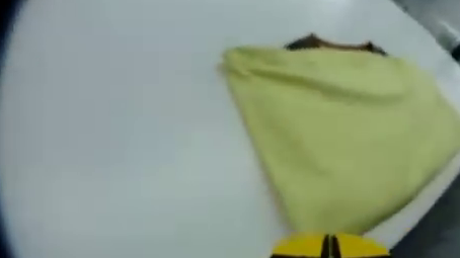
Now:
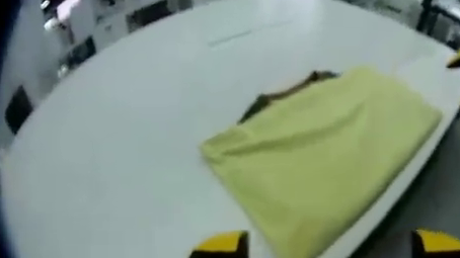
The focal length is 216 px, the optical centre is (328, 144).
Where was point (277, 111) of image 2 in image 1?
[325, 57]
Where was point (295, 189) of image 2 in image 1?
[335, 147]
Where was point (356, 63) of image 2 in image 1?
[401, 54]
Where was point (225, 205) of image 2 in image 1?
[233, 135]
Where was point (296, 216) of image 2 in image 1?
[330, 181]
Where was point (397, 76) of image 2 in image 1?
[435, 84]
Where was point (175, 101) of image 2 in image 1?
[206, 3]
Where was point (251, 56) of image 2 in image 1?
[302, 0]
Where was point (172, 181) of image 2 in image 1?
[168, 80]
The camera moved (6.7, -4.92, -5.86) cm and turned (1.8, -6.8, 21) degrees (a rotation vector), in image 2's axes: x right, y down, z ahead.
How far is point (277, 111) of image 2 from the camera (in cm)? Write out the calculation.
In image 1: (325, 57)
Lens distortion: too large to triangulate
Depth: about 32.4 cm
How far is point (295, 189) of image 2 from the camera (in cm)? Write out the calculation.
In image 1: (335, 147)
Lens distortion: small
With the camera's turn undone = (335, 147) rotated by (-1.8, 6.8, -21) degrees = (362, 146)
Disparity in x = 362 - 295 = 67 px
Pixels from centre = 362 - 328 = 34 px
Depth = (focal length * move right - pixels from centre * move ahead) / disparity = (216 * 6.7 - 34 * (-5.86)) / 67 = (1447.2 - (-199.24)) / 67 = 1646.44 / 67 = 24.6 cm
